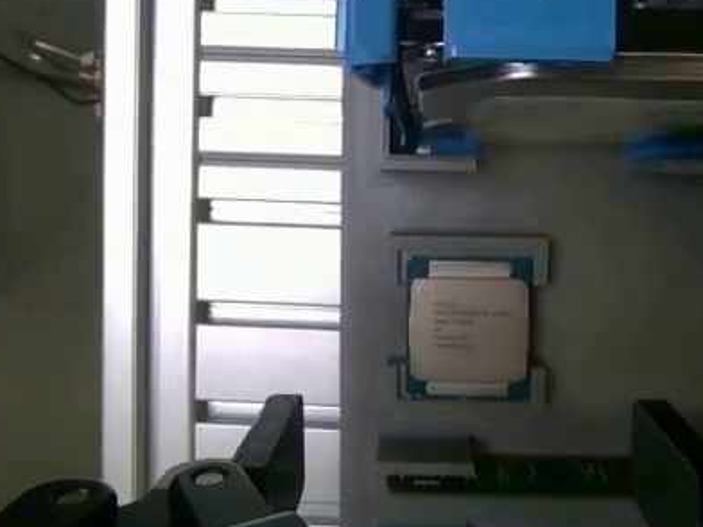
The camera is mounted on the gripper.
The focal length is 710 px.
(1) Quick one: the cpu wider than 0.06 m? Format: JSON
Solution: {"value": false}
(2) Camera directions only: what left/right, up/down and forward/back move takes the cpu at pixel (468, 327) to the grey tray at pixel (641, 294)? Report lengths in meters. Count right and up and forward as positive. Format: JSON
Solution: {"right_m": 0.065, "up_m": 0.010, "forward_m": 0.010}
